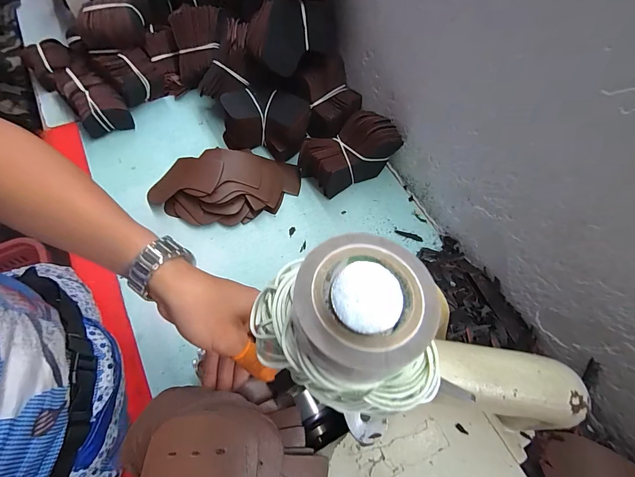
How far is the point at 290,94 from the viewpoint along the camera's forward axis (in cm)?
57.6

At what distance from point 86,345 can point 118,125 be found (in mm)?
436

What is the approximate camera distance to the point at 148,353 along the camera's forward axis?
0.45 metres

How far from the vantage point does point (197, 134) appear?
635 millimetres

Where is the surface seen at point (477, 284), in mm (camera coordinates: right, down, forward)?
(240, 68, 495)

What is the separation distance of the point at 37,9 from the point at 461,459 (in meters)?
1.39

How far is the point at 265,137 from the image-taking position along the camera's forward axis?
23.09 inches

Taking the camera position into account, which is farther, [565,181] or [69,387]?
[565,181]

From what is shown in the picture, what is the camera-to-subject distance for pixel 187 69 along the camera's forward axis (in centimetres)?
64.1

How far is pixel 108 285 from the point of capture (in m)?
0.49

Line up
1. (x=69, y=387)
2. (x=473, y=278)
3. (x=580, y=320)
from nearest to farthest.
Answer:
(x=69, y=387) < (x=580, y=320) < (x=473, y=278)

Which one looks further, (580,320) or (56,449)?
(580,320)

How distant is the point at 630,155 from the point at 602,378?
0.27m

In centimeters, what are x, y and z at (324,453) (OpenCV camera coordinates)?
(0.6, 17.9, 27.6)

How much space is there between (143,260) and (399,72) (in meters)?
0.46

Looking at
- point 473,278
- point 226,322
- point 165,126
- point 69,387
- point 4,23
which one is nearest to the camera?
point 226,322

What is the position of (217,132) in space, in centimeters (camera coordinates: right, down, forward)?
(-19.2, -20.5, 63.9)

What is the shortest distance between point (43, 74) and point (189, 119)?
0.30 metres

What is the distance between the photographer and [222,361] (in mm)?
297

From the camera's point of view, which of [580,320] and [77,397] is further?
[580,320]

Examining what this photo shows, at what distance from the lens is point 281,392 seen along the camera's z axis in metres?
0.30

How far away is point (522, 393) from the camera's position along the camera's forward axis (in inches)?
8.04

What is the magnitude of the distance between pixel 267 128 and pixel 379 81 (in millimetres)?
201
